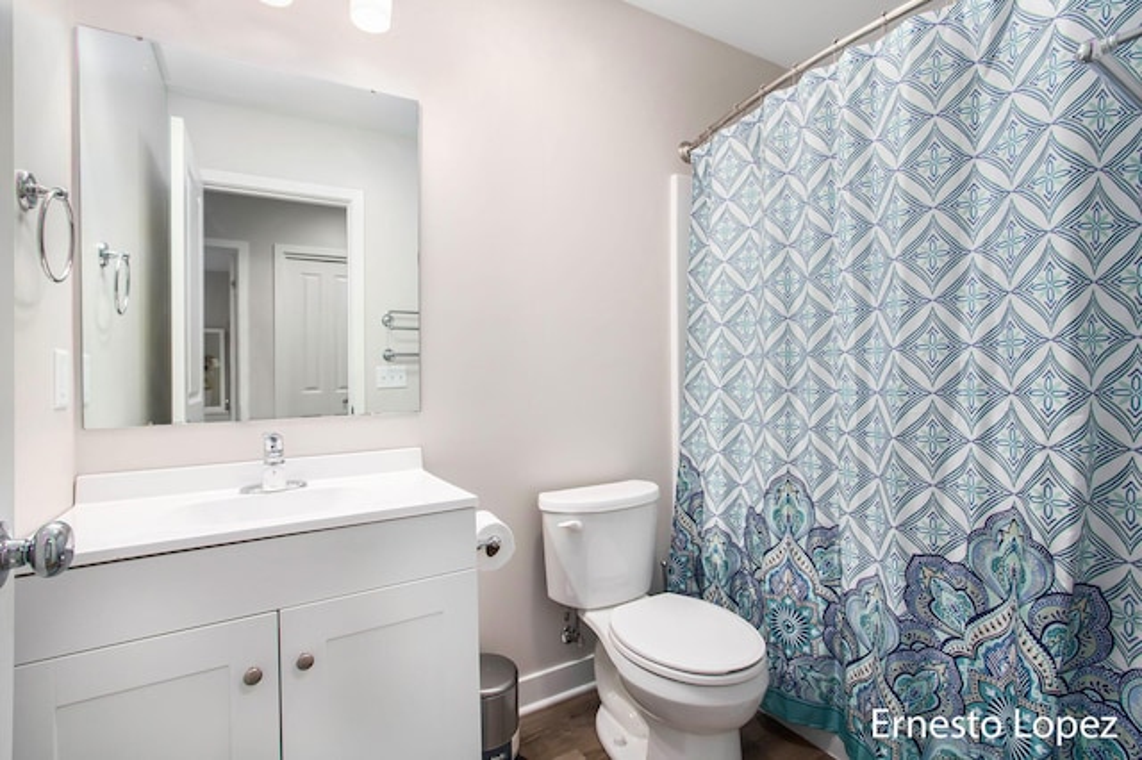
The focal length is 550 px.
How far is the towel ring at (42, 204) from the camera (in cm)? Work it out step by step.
Opposite edges: (20, 169), (62, 283)
True size ≈ 22.5 cm
Size in the image = √((62 - 20)² + (283 - 169)²) = 121 px
Distance = focal length · true size / size in the image = 550 · 22.5 / 121 = 102.3 cm
